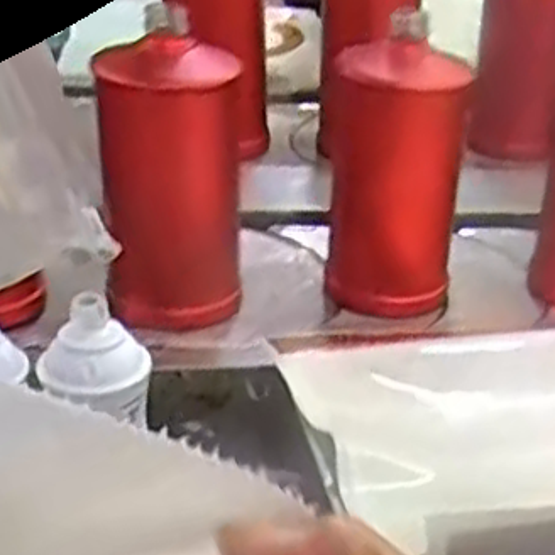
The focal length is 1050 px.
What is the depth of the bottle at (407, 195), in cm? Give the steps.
Endpoints: (402, 38), (388, 319)
True size ≈ 18.8 cm
Size in the image = √((402 − 388)² + (319 − 38)²) = 281 px
Depth = focal length × true size ÷ size in the image = 1050 × 18.8 ÷ 281 = 70.2 cm
